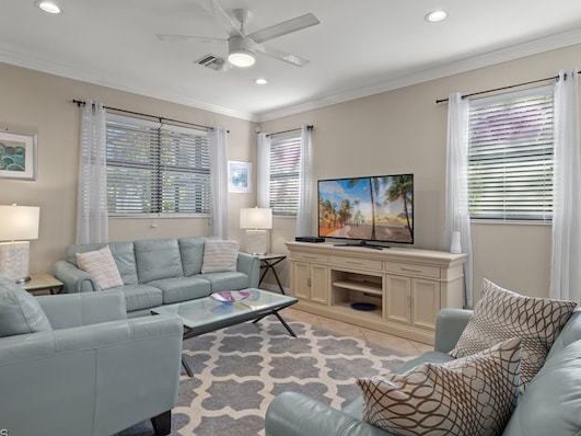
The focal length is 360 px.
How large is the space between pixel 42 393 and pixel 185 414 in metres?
0.92

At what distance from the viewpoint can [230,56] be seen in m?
2.76

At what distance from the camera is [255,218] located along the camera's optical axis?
5.07 m

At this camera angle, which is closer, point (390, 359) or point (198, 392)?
point (198, 392)

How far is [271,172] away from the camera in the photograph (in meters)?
5.68

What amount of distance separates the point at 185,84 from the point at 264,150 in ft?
5.34

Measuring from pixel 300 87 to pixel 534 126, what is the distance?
255 centimetres

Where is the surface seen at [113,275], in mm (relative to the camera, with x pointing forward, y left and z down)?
(3633, 1813, 587)

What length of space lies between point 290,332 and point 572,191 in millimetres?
2795

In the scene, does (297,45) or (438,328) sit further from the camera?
(297,45)

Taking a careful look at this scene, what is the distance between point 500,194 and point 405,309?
4.82 feet

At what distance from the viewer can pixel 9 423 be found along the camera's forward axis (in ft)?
4.85

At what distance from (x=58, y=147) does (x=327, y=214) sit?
3172mm

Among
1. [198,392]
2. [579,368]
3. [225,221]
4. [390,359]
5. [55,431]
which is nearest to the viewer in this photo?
[579,368]

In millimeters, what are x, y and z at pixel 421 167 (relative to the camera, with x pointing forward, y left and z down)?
(4065, -1475, -573)

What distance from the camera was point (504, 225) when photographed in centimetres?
352

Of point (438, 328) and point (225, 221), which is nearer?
point (438, 328)

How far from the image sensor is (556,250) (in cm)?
313

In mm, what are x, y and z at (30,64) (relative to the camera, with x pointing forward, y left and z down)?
(3565, 2640, -1557)

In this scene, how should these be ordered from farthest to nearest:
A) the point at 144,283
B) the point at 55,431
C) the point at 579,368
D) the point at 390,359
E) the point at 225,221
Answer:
the point at 225,221, the point at 144,283, the point at 390,359, the point at 55,431, the point at 579,368

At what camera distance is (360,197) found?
425 cm

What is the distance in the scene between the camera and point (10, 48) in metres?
3.37

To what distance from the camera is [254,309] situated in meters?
3.03
